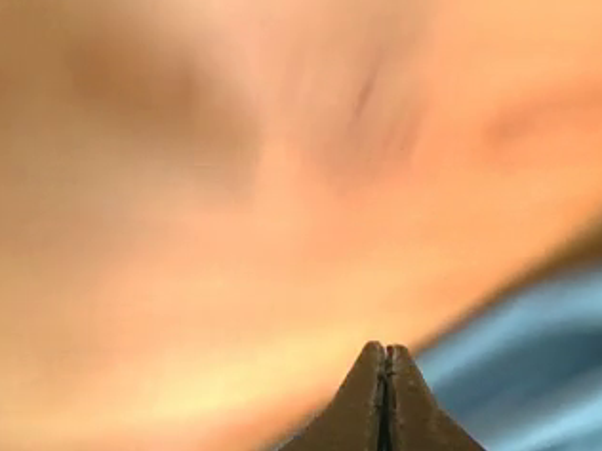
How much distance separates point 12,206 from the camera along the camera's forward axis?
0.161 m

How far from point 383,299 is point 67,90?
105 millimetres

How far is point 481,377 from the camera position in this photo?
0.816 feet

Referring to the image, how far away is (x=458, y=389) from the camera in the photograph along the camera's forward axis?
0.247 m

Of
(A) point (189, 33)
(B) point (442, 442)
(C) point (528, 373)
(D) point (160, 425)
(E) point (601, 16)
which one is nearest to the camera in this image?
(B) point (442, 442)

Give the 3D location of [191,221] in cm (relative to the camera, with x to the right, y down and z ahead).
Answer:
(-2.5, -0.1, 17.8)

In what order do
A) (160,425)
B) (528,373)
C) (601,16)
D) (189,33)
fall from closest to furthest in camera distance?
(189,33), (601,16), (160,425), (528,373)

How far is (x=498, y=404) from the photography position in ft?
0.839

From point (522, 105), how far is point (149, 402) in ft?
0.421

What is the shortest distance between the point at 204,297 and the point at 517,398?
12.8 cm

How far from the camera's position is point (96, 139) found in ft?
0.525

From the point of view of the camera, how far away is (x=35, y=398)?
7.50 inches

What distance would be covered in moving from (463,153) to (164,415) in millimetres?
109

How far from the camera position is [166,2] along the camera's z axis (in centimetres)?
15.0

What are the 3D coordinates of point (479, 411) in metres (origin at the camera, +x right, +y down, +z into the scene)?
(0.063, 0.066, 0.254)

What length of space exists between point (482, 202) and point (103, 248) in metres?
0.103

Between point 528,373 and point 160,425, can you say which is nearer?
point 160,425

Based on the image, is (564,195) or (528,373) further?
(528,373)

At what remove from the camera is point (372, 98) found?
17.7cm

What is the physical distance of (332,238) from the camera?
19.6cm

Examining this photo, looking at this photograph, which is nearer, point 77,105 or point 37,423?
point 77,105

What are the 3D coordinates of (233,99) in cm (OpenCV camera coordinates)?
(-1.4, -2.7, 16.6)

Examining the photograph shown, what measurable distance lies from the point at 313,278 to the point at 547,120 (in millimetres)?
78
